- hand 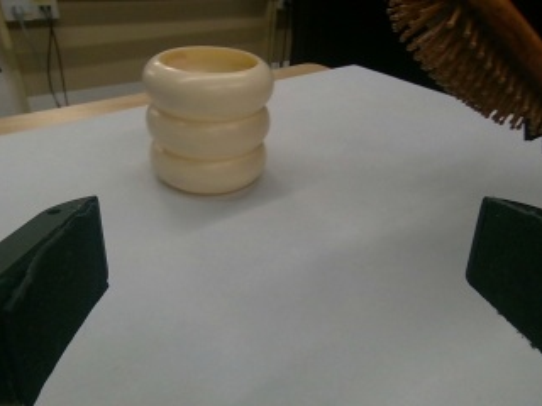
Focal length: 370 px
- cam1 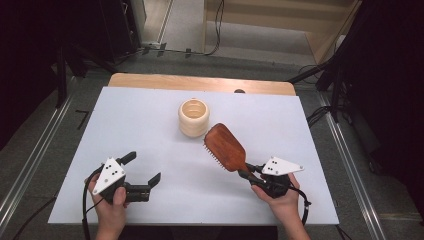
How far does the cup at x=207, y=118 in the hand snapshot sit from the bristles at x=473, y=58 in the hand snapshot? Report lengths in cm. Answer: 16.7 cm
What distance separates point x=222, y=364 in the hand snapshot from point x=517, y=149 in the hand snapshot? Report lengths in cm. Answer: 41.5 cm
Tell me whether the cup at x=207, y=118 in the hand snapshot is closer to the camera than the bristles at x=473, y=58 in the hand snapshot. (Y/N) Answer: N
